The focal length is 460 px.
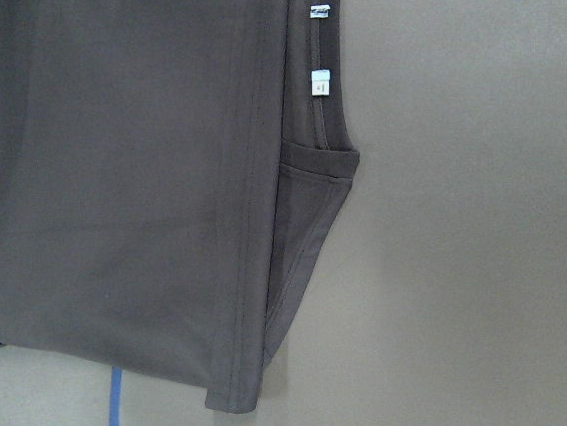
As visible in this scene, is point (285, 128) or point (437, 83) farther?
point (285, 128)

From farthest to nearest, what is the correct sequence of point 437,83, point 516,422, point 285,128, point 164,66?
point 164,66, point 285,128, point 437,83, point 516,422

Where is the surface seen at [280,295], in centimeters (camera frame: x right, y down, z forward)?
(-0.2, 5.8, 32.9)

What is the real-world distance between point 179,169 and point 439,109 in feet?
0.644

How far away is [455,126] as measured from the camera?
30.0cm

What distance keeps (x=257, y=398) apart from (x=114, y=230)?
6.88 inches

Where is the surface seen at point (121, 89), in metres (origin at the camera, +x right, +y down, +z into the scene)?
(-0.137, -0.104, 0.388)

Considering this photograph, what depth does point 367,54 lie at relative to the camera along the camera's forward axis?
12.67 inches

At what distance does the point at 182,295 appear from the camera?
355mm

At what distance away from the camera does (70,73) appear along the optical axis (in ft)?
1.337

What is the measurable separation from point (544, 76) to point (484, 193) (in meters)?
0.079

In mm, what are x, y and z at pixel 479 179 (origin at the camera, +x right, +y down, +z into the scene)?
(122, -21, 293)

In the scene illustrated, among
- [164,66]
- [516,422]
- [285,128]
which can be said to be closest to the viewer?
[516,422]

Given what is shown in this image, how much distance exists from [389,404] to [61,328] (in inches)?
10.60

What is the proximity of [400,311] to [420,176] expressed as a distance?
0.291ft

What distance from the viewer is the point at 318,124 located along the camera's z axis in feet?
1.077

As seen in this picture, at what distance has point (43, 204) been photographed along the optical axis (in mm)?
407

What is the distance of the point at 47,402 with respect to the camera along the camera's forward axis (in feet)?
1.281

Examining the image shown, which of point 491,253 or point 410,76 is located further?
point 410,76

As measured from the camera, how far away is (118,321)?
372mm

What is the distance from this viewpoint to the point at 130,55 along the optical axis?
388mm

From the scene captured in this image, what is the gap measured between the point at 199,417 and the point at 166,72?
0.269 metres
